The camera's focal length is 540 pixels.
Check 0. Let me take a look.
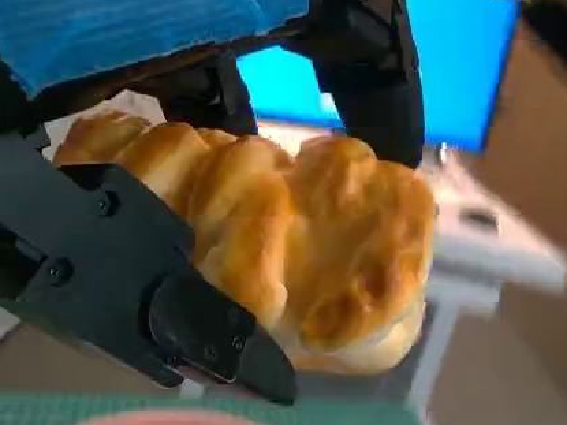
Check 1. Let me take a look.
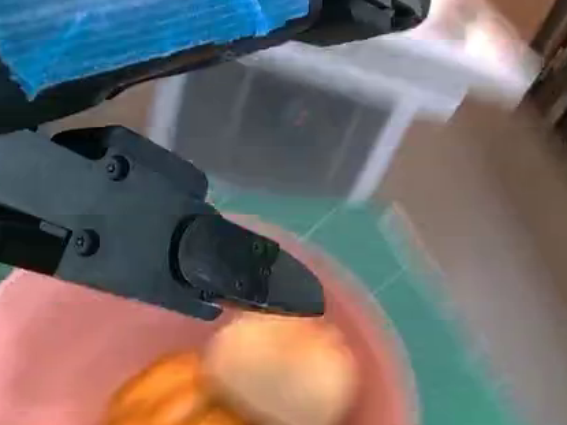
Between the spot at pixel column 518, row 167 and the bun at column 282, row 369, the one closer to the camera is the bun at column 282, row 369.
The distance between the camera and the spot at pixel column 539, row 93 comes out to 284.2 cm.
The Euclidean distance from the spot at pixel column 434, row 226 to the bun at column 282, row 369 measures 161.5 cm.
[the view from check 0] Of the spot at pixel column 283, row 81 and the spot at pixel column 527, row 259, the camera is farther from the spot at pixel column 283, row 81.
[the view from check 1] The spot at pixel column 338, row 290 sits 30.3 cm from the camera.
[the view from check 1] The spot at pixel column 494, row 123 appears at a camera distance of 261.6 cm.
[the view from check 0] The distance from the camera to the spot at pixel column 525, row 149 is 324.0 cm.
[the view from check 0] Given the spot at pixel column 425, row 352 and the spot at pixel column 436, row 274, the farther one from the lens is the spot at pixel column 425, row 352.
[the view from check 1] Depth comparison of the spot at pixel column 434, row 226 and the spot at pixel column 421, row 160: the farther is the spot at pixel column 421, row 160.
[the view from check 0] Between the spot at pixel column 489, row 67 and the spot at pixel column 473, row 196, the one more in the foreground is the spot at pixel column 489, row 67.
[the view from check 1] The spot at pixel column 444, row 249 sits 170.6 cm from the camera.
